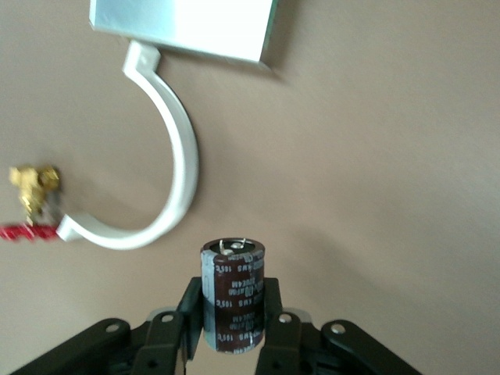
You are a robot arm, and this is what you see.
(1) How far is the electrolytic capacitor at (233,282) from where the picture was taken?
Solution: 130 millimetres
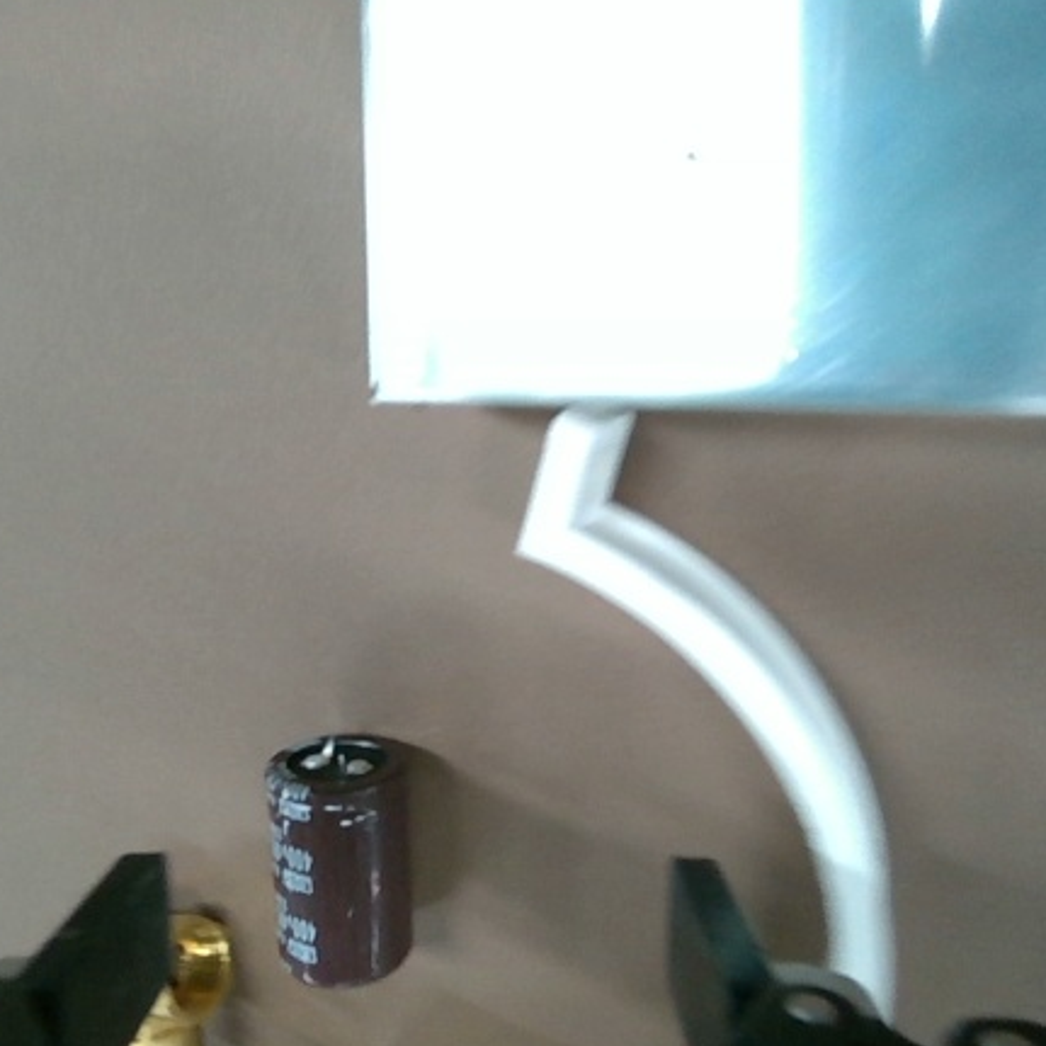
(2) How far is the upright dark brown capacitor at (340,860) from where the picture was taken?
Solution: 182 millimetres
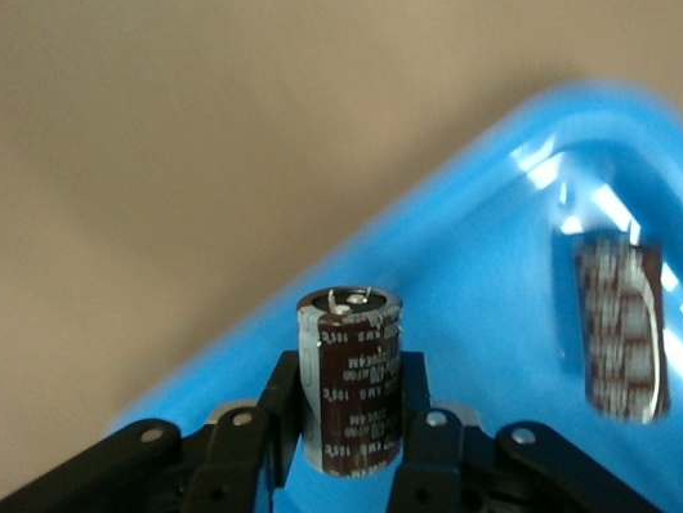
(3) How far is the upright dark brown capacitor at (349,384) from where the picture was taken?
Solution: 127 millimetres
